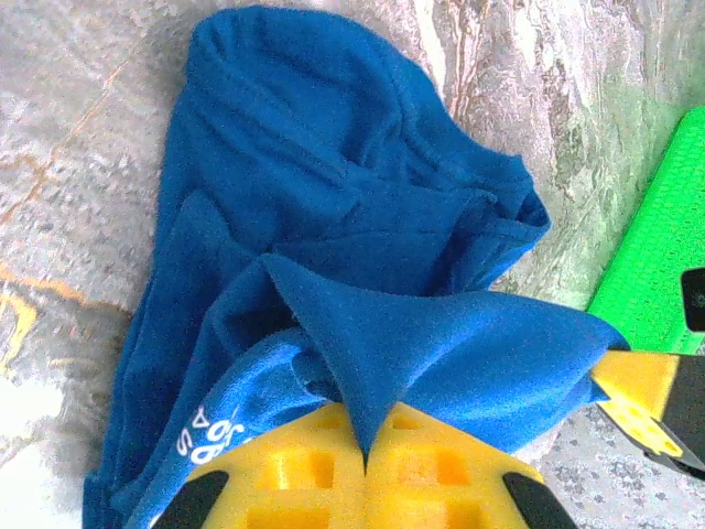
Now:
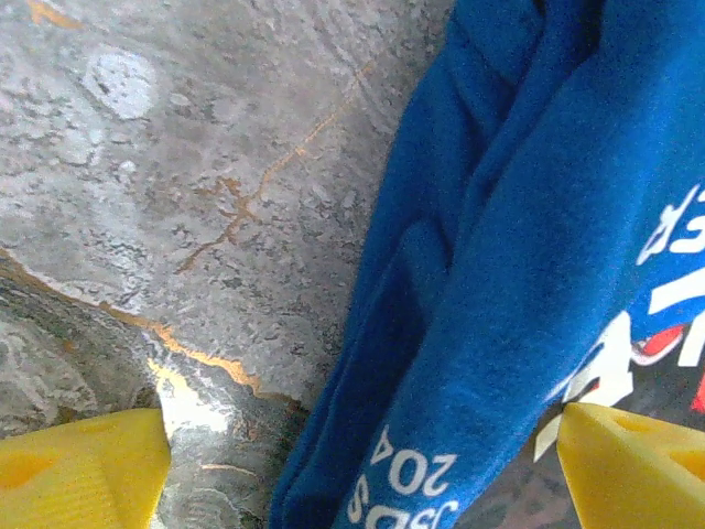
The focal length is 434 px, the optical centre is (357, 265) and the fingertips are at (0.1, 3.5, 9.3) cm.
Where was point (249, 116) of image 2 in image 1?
[32, 111]
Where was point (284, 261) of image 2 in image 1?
[83, 208]
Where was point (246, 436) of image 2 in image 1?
[82, 335]
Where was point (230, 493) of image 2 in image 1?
[79, 378]
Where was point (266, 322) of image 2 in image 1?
[79, 252]
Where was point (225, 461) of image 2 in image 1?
[69, 355]
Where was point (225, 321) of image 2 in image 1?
[46, 255]
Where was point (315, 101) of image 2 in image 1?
[81, 98]
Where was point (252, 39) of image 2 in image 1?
[21, 59]
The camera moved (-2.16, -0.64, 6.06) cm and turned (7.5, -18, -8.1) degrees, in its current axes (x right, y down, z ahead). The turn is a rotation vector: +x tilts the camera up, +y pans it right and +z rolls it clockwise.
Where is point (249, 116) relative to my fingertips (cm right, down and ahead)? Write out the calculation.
Match in image 1: (32, 111)
Lens distortion: small
Without the rotation = (32, 111) rotated by (-7.5, 18, 8.1) degrees = (232, 163)
Disparity in y = 163 − 116 = 47 px
Pixels from centre = 163 − 265 = -102 px
Depth = (focal length × move down − pixels from centre × move ahead) ÷ disparity = (434 × (-0.64) − (-102) × 6.06) ÷ 47 = (-277.76 − (-618.12)) ÷ 47 = 340.36 ÷ 47 = 7.2 cm
Right of the camera = (x − centre x) × depth ÷ focal length = (249 − 357) × 7.2 ÷ 434 = -1.8 cm
Down from the camera = (y − centre y) × depth ÷ focal length = (116 − 265) × 7.2 ÷ 434 = -2.5 cm
From the fingertips = (right, down, depth) − fingertips = (-1.8, -2.5, 7.2) − (0.1, 3.5, 9.3) = (-1.9, -6.0, -2.1) cm
Between the fingers? no
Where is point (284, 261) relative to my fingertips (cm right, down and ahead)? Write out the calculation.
Match in image 1: (83, 208)
Lens distortion: small, but the shift is too small to rely on once the turn is undone
Depth ≈ 8.9 cm
Right of the camera = (x − centre x) × depth ÷ focal length = (284 − 357) × 8.9 ÷ 434 = -1.5 cm
Down from the camera = (y − centre y) × depth ÷ focal length = (261 − 265) × 8.9 ÷ 434 = -0.1 cm
From the fingertips = (right, down, depth) − fingertips = (-1.5, -0.1, 8.9) − (0.1, 3.5, 9.3) = (-1.6, -3.6, -0.4) cm
Between the fingers? no
